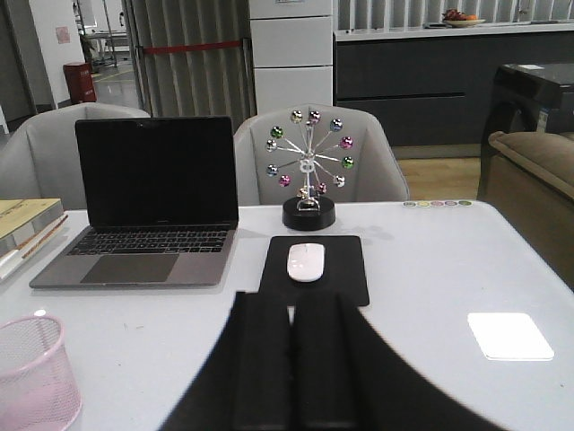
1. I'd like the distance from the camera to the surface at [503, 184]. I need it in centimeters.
159.9 centimeters
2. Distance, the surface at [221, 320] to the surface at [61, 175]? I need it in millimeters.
852 millimeters
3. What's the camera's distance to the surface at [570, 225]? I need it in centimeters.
122.7 centimeters
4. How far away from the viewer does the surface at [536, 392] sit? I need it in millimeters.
476 millimeters
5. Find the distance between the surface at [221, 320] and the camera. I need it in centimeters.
61.4 centimeters
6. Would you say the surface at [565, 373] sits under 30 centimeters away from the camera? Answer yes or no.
no
